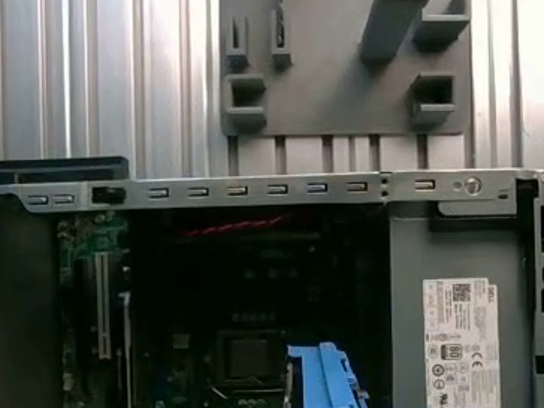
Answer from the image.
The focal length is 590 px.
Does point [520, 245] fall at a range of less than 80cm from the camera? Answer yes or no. yes
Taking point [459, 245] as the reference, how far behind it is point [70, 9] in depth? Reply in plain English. 18.8cm farther.
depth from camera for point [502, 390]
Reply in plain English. Its depth is about 32.7cm.
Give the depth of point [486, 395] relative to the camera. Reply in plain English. 32.8cm from the camera.
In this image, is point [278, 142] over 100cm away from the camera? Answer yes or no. no
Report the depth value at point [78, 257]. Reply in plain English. Depth: 48.6cm.
